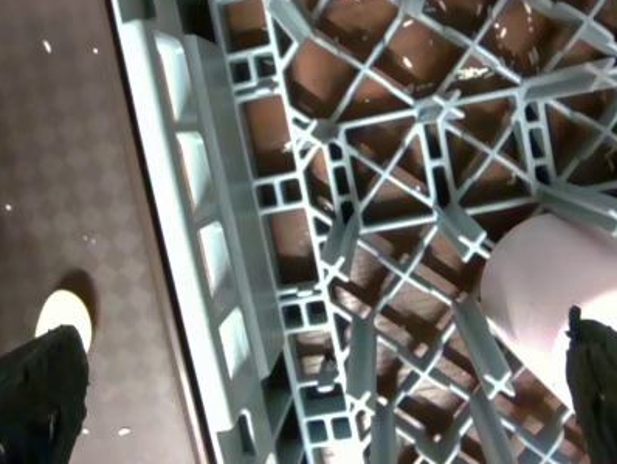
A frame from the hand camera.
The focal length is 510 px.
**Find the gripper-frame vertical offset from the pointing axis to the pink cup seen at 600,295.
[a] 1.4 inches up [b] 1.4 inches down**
b

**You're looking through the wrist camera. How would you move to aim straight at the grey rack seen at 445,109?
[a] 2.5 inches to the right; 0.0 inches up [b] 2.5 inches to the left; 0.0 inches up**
a

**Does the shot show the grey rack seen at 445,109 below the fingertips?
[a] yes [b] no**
b

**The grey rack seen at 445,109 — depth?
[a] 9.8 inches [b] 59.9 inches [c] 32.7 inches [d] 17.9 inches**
a

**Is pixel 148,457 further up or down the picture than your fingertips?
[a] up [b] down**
b

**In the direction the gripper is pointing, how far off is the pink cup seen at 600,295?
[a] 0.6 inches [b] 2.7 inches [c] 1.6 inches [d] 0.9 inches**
b

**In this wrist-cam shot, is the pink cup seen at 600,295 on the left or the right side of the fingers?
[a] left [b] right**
b

